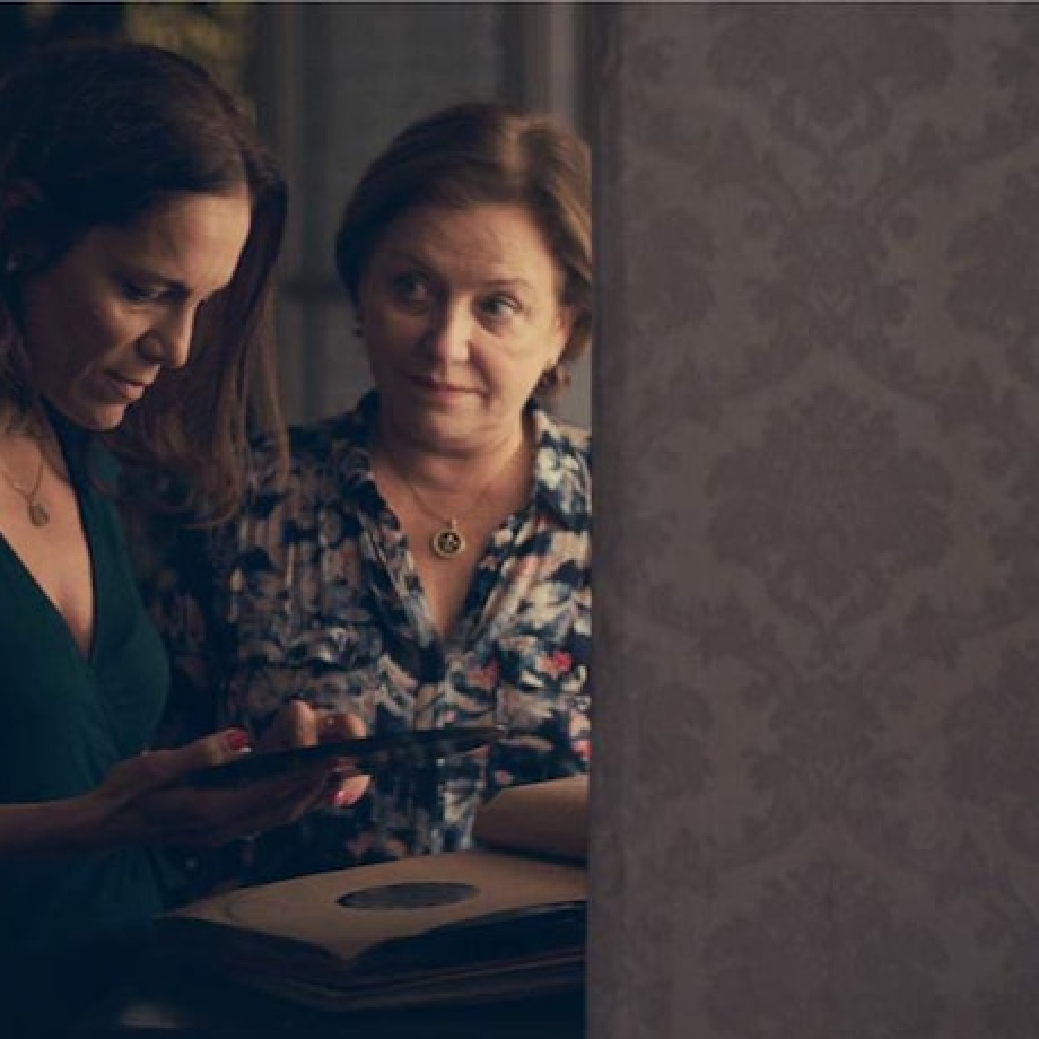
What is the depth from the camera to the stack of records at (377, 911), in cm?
287.9
